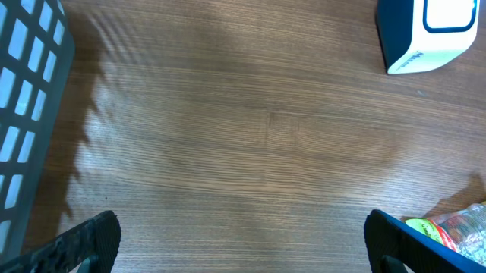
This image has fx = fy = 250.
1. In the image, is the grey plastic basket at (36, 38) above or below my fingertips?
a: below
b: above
b: above
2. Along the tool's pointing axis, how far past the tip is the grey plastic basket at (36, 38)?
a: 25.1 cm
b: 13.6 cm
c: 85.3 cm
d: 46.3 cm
b: 13.6 cm
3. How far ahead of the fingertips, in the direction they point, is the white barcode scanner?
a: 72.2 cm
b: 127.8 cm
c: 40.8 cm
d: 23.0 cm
d: 23.0 cm
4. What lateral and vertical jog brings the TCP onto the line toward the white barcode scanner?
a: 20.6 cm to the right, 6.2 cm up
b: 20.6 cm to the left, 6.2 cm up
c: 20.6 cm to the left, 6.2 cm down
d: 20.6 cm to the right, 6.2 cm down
a: 20.6 cm to the right, 6.2 cm up
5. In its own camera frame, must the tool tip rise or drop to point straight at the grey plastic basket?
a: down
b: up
b: up
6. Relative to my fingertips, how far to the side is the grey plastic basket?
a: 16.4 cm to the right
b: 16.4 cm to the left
b: 16.4 cm to the left
